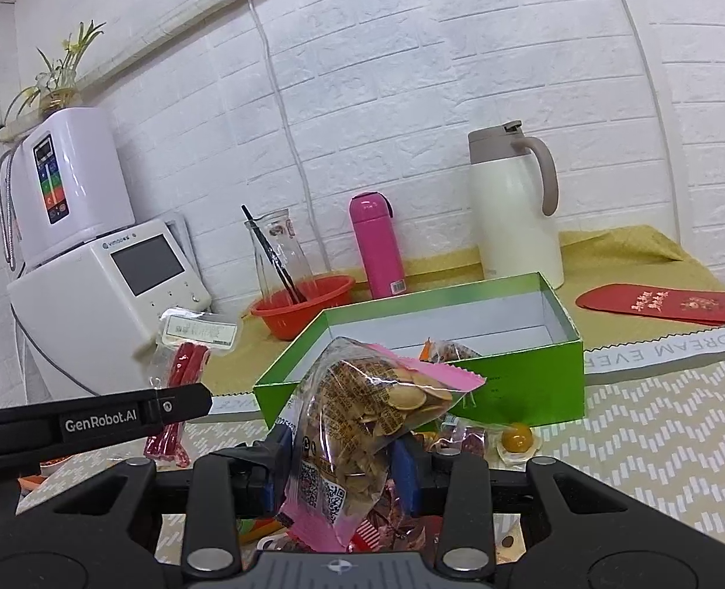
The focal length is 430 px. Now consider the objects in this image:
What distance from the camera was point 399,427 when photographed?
0.392ft

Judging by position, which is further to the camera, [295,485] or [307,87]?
[307,87]

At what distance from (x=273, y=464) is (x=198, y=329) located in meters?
0.175

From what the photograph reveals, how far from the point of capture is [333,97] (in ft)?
2.367

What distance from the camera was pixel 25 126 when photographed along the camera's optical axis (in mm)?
805

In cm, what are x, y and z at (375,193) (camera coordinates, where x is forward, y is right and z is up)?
(68.9, 2.1, 16.3)

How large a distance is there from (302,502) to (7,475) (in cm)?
9.4

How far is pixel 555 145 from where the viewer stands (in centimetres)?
64.9

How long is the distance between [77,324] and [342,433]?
827 millimetres

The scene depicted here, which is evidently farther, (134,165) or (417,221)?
(134,165)

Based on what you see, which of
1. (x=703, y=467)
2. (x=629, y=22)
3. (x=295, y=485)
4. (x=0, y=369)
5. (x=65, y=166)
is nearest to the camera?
(x=295, y=485)

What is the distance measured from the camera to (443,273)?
753 mm

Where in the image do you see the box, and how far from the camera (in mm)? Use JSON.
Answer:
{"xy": [514, 378], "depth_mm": 305}

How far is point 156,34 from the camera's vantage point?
71.0cm

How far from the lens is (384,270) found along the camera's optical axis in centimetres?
70.3

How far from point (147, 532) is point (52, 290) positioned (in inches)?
34.87

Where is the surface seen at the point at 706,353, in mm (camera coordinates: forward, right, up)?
(318, 331, -49)

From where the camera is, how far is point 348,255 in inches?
31.69
